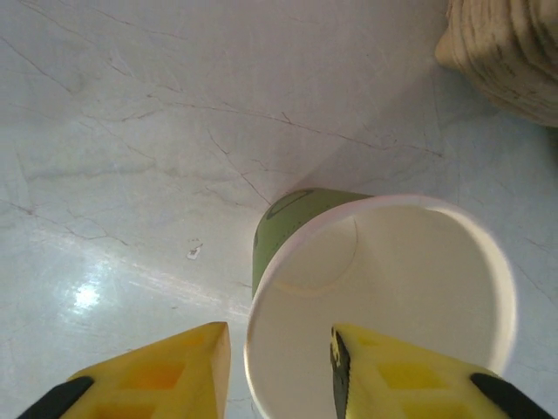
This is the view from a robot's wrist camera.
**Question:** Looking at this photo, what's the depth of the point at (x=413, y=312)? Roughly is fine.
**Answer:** I'd say 15 centimeters.

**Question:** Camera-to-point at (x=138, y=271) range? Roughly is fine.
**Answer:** I'd say 20 centimeters.

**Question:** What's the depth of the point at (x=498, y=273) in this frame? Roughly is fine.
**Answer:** That's 11 centimeters.

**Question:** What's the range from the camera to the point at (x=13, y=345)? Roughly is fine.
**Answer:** It's roughly 19 centimeters from the lens.

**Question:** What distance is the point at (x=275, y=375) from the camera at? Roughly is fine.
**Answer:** Looks like 12 centimeters.

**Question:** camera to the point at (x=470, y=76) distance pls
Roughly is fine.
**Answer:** Around 16 centimeters.

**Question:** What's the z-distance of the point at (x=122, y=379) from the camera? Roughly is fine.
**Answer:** The point at (x=122, y=379) sits about 6 centimeters away.

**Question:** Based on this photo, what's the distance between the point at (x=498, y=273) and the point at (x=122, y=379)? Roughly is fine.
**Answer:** Looks like 11 centimeters.

